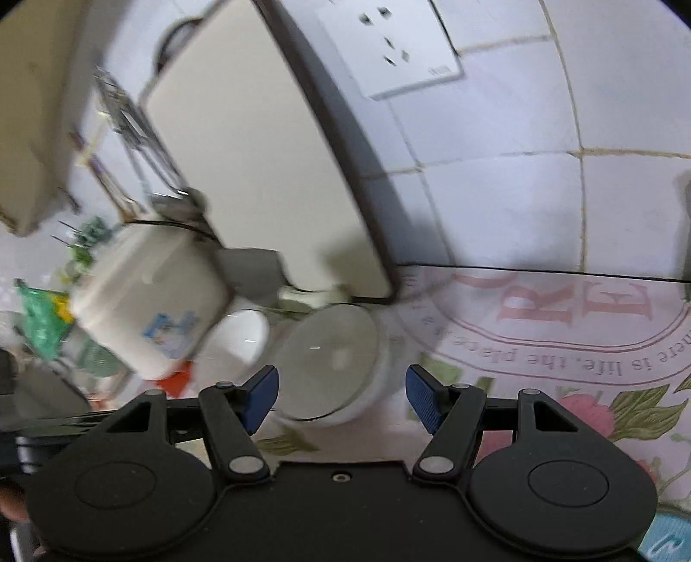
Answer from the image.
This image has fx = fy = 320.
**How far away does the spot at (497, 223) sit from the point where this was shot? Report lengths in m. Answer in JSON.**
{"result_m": 0.283}

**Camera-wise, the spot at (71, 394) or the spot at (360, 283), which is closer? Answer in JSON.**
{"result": "spot at (360, 283)"}

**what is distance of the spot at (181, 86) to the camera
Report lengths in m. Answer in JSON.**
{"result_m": 0.278}

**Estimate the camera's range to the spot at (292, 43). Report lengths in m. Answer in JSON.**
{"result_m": 0.207}

